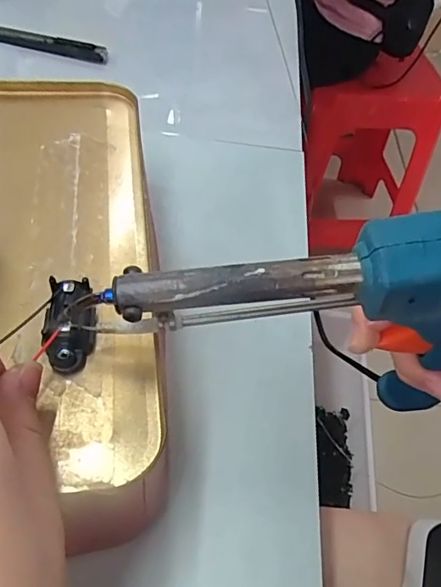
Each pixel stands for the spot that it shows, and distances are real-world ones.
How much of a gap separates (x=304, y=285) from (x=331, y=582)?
281 millimetres

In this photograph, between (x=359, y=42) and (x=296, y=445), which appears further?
(x=359, y=42)

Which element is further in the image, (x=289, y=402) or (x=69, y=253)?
(x=289, y=402)

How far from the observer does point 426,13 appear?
1008mm

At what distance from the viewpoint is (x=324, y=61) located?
1022mm

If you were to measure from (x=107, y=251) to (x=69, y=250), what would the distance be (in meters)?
0.016

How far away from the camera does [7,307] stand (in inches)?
7.76

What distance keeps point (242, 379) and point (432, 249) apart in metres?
0.120

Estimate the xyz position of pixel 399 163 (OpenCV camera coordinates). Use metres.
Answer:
(0.518, -0.376, 1.493)

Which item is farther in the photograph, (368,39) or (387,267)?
(368,39)

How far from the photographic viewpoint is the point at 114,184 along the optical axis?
0.248 m

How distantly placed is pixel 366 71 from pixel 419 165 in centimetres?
27.5

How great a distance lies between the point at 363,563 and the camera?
1.160 feet

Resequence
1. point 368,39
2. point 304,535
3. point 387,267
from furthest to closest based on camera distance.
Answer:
1. point 368,39
2. point 304,535
3. point 387,267

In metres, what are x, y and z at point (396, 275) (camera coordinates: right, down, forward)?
(0.053, -0.005, 0.153)

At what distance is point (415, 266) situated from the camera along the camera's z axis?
153 millimetres

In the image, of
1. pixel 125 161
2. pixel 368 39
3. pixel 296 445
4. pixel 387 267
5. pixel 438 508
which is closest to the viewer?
pixel 387 267

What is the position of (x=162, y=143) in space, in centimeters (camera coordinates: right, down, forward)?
(-4.3, -11.0, 37.3)

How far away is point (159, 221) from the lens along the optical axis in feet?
1.070

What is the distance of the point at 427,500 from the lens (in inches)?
22.60

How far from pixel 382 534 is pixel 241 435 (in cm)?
21.7

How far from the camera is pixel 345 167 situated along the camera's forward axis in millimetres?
1567

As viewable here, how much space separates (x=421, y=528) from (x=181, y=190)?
12.37 inches
